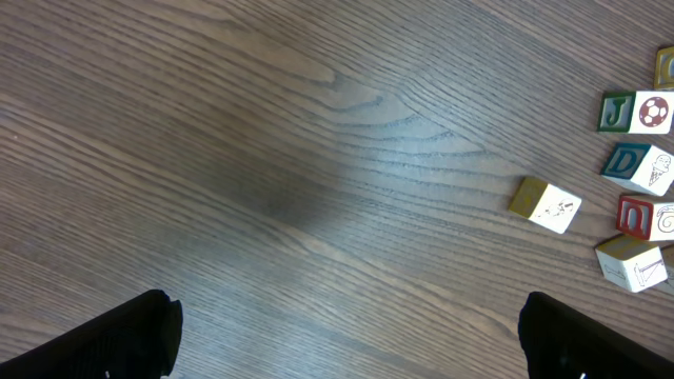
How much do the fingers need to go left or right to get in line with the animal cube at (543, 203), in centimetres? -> Right by 15 cm.
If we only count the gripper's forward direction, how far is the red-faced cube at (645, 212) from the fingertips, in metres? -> ~0.16 m.
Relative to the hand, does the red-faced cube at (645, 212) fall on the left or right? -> Right.
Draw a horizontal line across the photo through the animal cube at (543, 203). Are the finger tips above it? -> No.
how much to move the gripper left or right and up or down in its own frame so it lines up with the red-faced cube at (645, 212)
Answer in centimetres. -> Right by 24 cm, down by 6 cm.
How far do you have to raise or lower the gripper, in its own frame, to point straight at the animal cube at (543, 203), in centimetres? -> Down by 5 cm.
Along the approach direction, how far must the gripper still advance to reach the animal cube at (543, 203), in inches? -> ~6 in.
